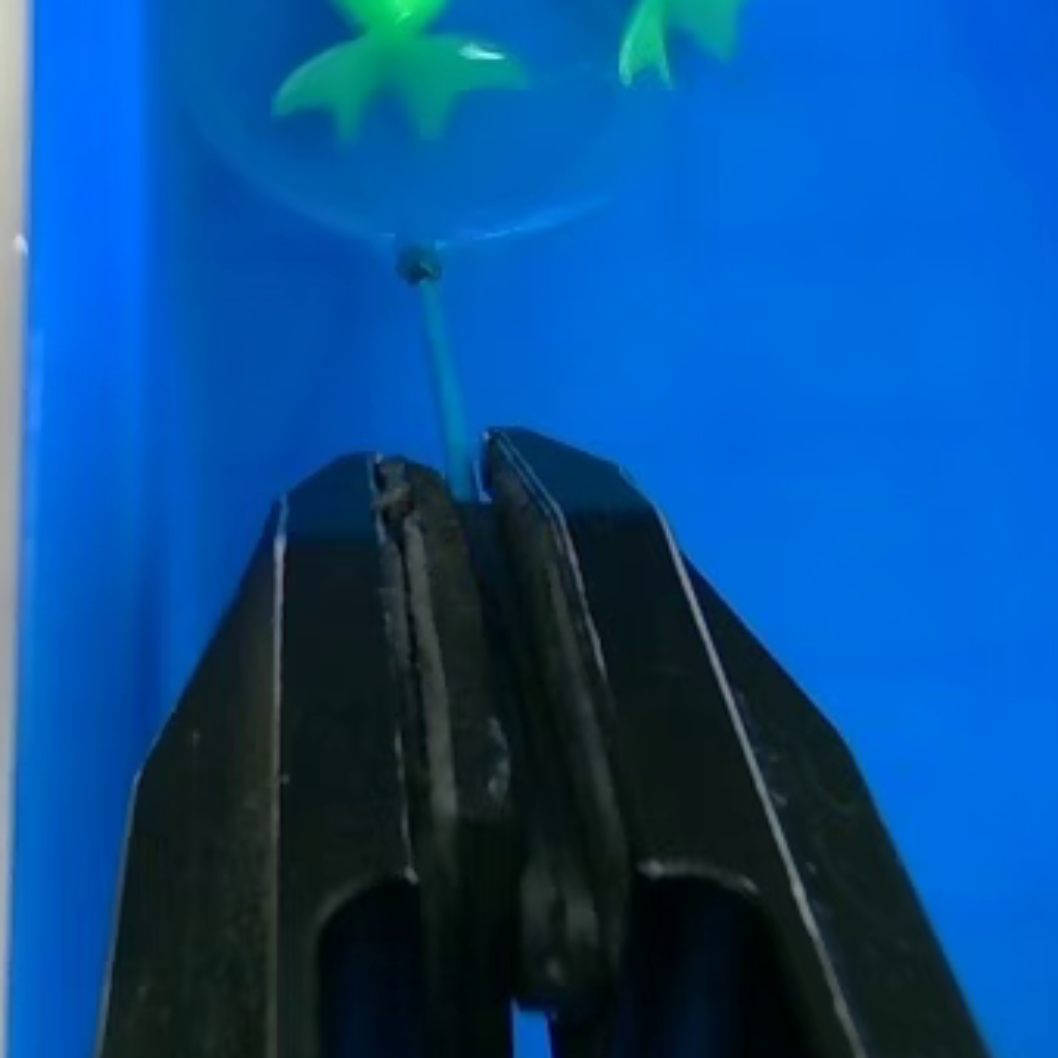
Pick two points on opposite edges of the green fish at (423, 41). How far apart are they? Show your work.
Actual span: about 2.9 cm
Endpoints: (343, 13), (525, 77)
Apparent span = sqrt((525 - 343)^2 + (77 - 13)^2) = 193 px
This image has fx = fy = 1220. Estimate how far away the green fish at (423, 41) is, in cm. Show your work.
Distance from the camera = focal length * actual span / apparent span = 1220 * 2.9 / 193 = 18.3 cm
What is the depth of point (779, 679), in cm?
6.5
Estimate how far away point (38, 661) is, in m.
0.093
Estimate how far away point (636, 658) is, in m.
0.065
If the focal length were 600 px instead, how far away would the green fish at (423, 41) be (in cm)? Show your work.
Distance from the camera = focal length * actual span / apparent span = 600 * 2.9 / 193 = 9.0 cm
